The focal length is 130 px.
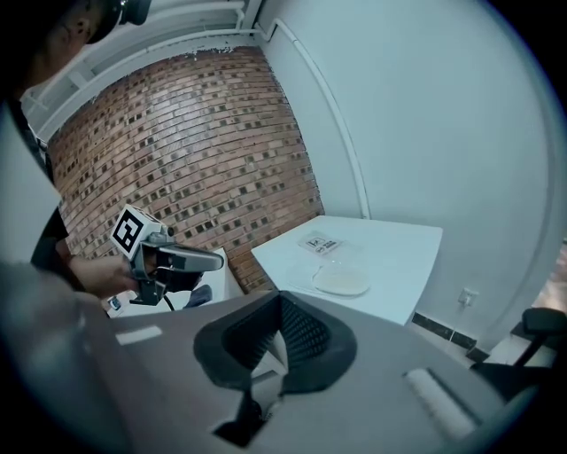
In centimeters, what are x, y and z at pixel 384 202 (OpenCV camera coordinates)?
(55.7, -13.1, 62.0)

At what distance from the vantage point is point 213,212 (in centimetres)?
80.7

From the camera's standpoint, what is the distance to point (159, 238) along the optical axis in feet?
0.594

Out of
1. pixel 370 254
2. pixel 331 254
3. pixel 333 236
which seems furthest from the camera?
pixel 333 236

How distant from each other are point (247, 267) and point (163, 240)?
0.805m

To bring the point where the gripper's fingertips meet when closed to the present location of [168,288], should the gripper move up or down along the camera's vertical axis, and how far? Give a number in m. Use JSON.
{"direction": "down", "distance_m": 0.051}

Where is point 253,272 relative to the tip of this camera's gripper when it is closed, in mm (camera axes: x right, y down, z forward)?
(-208, 292, 861)

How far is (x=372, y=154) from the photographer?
1.865 feet

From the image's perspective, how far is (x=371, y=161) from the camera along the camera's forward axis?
1.941 ft

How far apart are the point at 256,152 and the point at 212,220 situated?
0.548m

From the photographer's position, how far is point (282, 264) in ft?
1.899

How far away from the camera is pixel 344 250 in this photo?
51.2cm

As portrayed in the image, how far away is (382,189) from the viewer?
0.604 metres

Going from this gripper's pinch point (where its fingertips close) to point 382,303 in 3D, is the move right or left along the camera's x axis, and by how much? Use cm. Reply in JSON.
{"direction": "right", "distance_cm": 24.1}

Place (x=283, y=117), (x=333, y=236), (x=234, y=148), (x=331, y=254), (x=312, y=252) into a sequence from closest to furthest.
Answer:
(x=331, y=254) → (x=312, y=252) → (x=333, y=236) → (x=234, y=148) → (x=283, y=117)

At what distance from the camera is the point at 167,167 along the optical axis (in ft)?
2.139

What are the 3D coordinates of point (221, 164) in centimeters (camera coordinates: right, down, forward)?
(-39.3, -40.5, 78.4)

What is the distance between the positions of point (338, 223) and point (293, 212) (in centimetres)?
36.6

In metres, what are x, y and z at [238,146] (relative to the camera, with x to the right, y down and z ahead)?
(-0.295, -0.541, 0.806)

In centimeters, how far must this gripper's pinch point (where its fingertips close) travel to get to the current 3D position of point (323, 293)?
30.3

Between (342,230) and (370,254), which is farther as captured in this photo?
(342,230)

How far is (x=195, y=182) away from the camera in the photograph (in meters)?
0.737

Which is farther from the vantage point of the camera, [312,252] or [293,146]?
[293,146]

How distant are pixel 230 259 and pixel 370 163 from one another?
104.5 centimetres

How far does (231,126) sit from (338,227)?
37.96 inches

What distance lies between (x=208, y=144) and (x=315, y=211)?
940 mm

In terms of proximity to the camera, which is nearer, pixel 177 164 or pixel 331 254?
pixel 331 254
